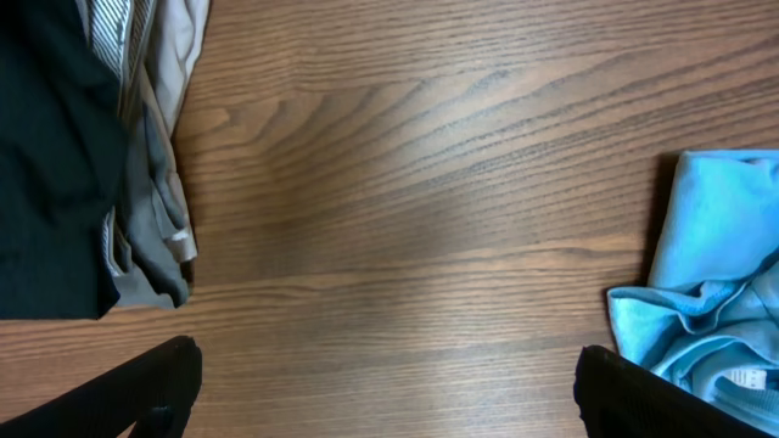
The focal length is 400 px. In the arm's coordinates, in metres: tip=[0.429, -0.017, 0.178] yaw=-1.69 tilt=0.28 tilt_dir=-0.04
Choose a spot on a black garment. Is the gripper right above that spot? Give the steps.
Black garment: at (63, 135)
Where the gripper would land: (395, 223)
Offset right in the image ≈ -0.131 m
Offset up in the image ≈ 0.054 m
Image right, in the arm's axes = (cos(yaw), sin(yaw)) = (cos(-1.69), sin(-1.69)) = (-0.119, -0.993)
Image up, in the arm's axes = (-sin(yaw), cos(yaw)) = (0.993, -0.119)
Move = offset right × image right + offset up × image up = -0.131 × (-0.119, -0.993) + 0.054 × (0.993, -0.119) = (0.069, 0.124) m
Target = tip + move = (0.429, -0.017) + (0.069, 0.124) = (0.498, 0.107) m
Distance to move = √(0.069² + 0.124²) = 0.142 m
Lined up (within 0.02 m)? 0.142 ≥ 0.02, so no
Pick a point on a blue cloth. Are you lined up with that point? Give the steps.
Blue cloth: at (694, 323)
Where the gripper would land: (395, 223)
Offset right in the image ≈ 0.197 m
Offset up in the image ≈ -0.059 m
Image right, in the arm's axes = (cos(yaw), sin(yaw)) = (cos(-1.69), sin(-1.69)) = (-0.119, -0.993)
Image up, in the arm's axes = (-sin(yaw), cos(yaw)) = (0.993, -0.119)
Move = offset right × image right + offset up × image up = 0.197 × (-0.119, -0.993) + (-0.059) × (0.993, -0.119) = (-0.082, -0.189) m
Target = tip + move = (0.429, -0.017) + (-0.082, -0.189) = (0.347, -0.206) m
Distance to move = √((-0.082)² + (-0.189)²) = 0.206 m
Lined up (within 0.02 m)? 0.206 ≥ 0.02, so no
